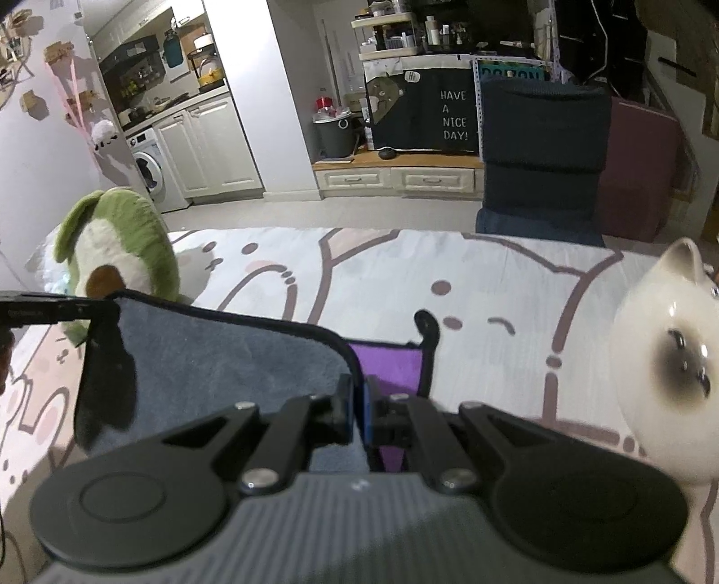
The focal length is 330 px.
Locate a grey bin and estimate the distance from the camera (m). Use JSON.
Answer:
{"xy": [335, 132], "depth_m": 1.860}

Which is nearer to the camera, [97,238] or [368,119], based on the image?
[97,238]

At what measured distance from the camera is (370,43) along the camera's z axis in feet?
4.672

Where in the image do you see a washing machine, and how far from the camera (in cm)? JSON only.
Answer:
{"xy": [150, 169], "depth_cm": 235.2}

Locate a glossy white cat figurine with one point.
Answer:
(660,359)

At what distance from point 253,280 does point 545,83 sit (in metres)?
0.882

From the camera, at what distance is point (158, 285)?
0.346m

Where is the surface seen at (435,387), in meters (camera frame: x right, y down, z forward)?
(0.059, 0.063, 0.248)

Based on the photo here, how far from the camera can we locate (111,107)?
0.786m

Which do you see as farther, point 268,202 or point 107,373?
point 268,202

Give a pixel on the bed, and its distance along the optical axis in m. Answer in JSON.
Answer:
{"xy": [404, 269], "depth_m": 0.351}

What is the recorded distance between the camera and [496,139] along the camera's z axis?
2.561 feet

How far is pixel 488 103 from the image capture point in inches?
27.96

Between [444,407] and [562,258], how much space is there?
22.0 centimetres

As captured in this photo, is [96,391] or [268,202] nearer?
[96,391]

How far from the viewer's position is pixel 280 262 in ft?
1.317

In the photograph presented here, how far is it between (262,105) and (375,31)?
829 millimetres

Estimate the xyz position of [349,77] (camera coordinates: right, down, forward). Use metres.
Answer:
(-0.068, -1.563, 1.912)

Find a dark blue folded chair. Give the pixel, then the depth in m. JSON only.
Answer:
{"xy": [539, 152], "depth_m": 0.769}

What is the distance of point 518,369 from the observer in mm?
243

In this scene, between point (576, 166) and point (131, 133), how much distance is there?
10.493ft

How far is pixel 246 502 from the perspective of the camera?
0.049 metres
